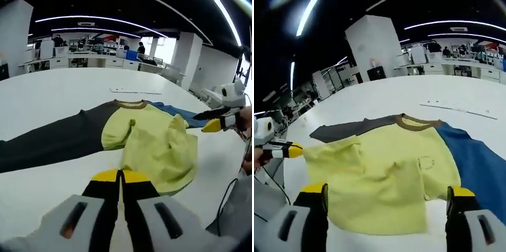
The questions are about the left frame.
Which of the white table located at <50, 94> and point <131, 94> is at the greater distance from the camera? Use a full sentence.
Out of the white table located at <50, 94> and point <131, 94>, the one further from the camera is point <131, 94>.

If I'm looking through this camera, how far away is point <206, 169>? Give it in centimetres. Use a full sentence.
The depth of point <206, 169> is 22.4cm.

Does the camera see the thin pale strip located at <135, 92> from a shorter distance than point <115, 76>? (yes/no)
Yes.

